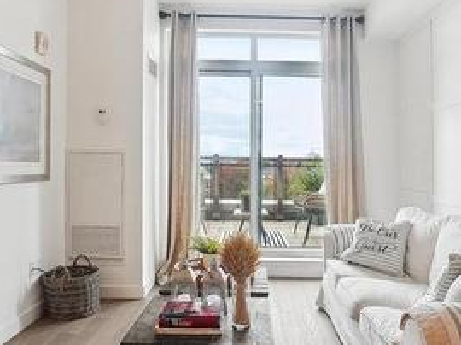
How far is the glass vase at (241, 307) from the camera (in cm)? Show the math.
Endpoints: (241, 280), (241, 330)
Real span ≈ 23.0 cm
Apparent span = 330 − 280 = 50 px
Focal length ≈ 480 px
Distance from the camera = focal length × real span / apparent span = 480 × 23.0 / 50 = 220.8 cm
